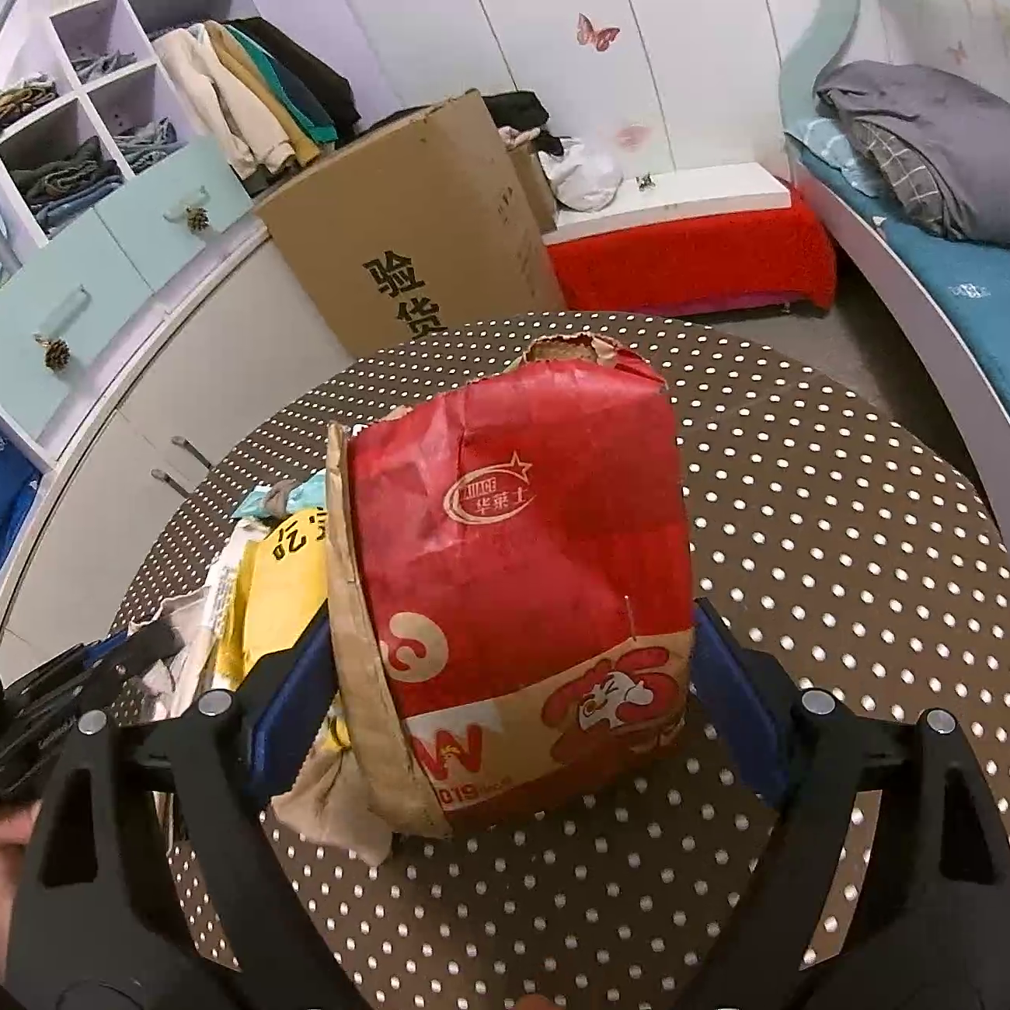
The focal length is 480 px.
The distance from the camera to the red paper bag is 4 inches.
The Euclidean distance from the cardboard box @ <535, 183> to the red paper bag @ <517, 517> measures 49 inches.
The cardboard box @ <535, 183> appears at a camera distance of 42 inches.
